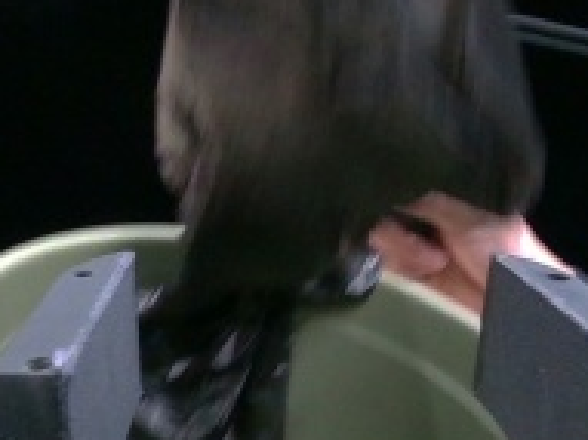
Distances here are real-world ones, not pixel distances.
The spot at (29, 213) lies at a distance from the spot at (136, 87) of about 42.7 centimeters.
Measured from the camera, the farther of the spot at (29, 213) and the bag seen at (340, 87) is the spot at (29, 213).
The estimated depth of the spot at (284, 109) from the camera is 16.8 centimeters.
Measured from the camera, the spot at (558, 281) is 9.7 centimeters away.
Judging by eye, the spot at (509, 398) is 10.4 centimeters from the camera.
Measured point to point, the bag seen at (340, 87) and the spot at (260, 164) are 2.8 centimeters apart.
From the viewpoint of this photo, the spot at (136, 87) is 143.7 centimeters away.
